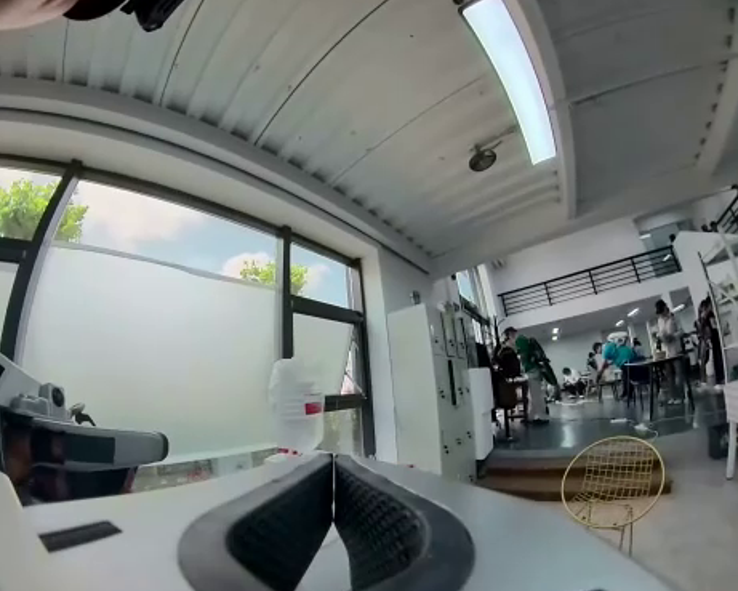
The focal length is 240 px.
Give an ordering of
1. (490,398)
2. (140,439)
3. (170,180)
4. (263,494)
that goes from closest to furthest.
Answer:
(263,494), (140,439), (170,180), (490,398)

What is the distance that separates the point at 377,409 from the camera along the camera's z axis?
2080 mm

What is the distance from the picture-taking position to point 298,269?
2.11 metres

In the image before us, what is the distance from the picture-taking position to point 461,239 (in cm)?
309.9

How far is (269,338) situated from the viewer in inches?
66.43

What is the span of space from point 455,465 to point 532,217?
107.80 inches

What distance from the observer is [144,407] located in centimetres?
92.6

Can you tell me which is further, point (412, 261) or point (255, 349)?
point (412, 261)

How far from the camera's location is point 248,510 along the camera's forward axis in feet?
0.16

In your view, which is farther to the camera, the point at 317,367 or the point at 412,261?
the point at 412,261

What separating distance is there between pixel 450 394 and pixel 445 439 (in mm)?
388

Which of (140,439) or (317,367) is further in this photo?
(317,367)

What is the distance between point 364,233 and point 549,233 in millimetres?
2065

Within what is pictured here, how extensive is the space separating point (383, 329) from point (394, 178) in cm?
135.2

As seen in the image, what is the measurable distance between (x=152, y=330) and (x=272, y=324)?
84.3 cm

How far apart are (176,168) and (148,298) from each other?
34.89 inches

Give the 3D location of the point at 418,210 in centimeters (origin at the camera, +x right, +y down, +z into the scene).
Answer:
(51.9, -88.4, 252.3)

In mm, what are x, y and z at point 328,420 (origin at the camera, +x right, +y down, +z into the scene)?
(-333, 1078, 1897)

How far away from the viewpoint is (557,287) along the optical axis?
465.7 centimetres

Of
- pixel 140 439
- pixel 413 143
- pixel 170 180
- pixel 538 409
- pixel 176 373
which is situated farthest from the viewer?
pixel 538 409

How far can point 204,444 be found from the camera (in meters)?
1.10

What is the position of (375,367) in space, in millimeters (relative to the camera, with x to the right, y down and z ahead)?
(68, 676, 2222)

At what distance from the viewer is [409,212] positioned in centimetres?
253.7
